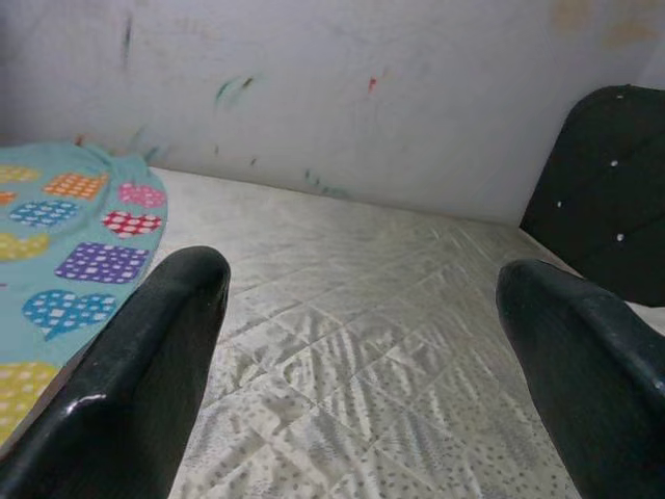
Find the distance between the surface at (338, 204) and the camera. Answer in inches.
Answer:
Roughly 54.9 inches.
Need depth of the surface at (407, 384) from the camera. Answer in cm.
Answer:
Roughly 68.7 centimetres.
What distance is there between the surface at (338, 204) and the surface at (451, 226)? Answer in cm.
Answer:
Roughly 39.6 centimetres.
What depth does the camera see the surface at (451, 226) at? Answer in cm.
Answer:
Roughly 144.3 centimetres.
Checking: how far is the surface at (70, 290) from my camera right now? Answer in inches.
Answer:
Roughly 27.5 inches.
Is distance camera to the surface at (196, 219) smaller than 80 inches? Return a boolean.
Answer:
True
